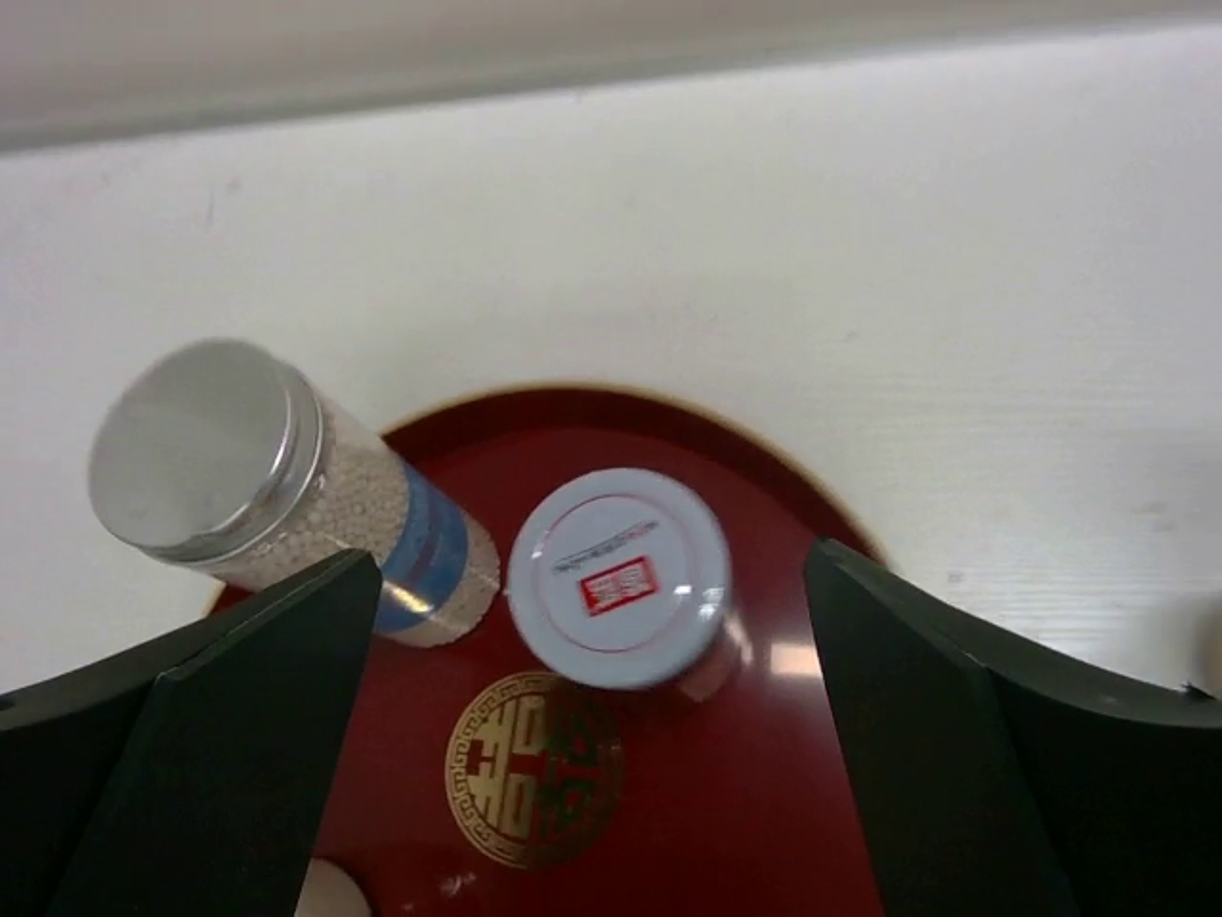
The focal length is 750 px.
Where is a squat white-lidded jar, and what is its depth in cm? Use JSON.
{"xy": [621, 558], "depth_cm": 20.1}
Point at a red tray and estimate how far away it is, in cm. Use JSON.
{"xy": [669, 807], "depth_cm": 26.6}
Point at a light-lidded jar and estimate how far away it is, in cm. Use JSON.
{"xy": [231, 472], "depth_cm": 17.7}
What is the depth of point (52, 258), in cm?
44.5
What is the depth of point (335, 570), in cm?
12.8
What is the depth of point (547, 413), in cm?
32.1
